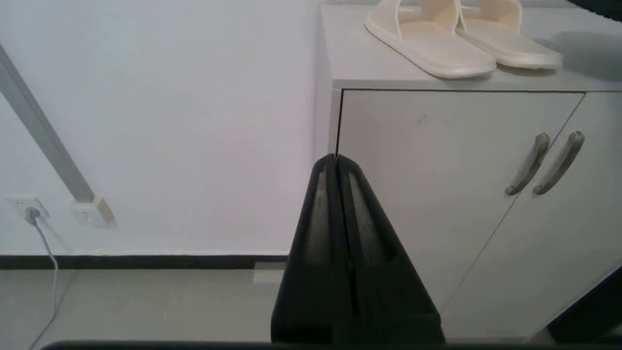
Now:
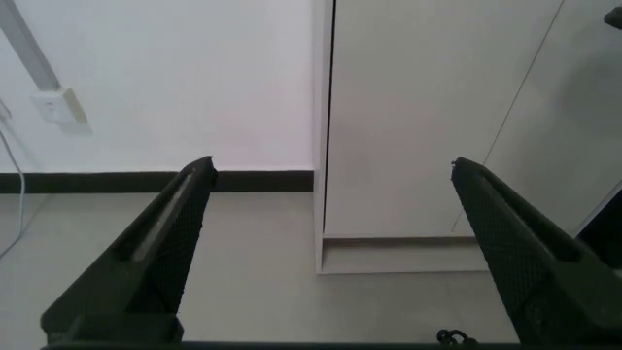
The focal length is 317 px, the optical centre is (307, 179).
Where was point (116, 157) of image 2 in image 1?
[137, 244]
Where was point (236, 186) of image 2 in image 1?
[242, 265]
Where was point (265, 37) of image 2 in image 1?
[273, 170]
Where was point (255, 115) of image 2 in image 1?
[260, 219]
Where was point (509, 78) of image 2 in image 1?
[462, 263]
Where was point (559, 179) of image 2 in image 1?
[503, 311]
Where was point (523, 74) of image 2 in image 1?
[472, 262]
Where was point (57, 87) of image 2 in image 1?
[92, 199]
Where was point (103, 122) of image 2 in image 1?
[129, 222]
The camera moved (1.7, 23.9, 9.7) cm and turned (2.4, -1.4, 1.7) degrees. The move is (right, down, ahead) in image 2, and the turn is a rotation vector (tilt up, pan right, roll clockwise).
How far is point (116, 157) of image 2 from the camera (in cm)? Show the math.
In image 1: (137, 244)
Lens distortion: small
Without the rotation = (137, 244) rotated by (-2.4, 1.4, -1.7) degrees = (147, 262)
Disparity in y = 262 - 157 = 105 px
Pixels from centre = 262 - 179 = 83 px
Depth = (focal length · move down - pixels from centre · move ahead) / disparity = (317 · 23.9 - 83 · 9.7) / 105 = (7576.3 - 805.1) / 105 = 6771.2 / 105 = 64.5 cm
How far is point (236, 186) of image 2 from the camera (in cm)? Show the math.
In image 1: (242, 265)
Lens distortion: small
Without the rotation = (242, 265) rotated by (-2.4, 1.4, -1.7) degrees = (252, 281)
Disparity in y = 281 - 186 = 95 px
Pixels from centre = 281 - 179 = 102 px
Depth = (focal length · move down - pixels from centre · move ahead) / disparity = (317 · 23.9 - 102 · 9.7) / 95 = (7576.3 - 989.4) / 95 = 6586.9 / 95 = 69.3 cm
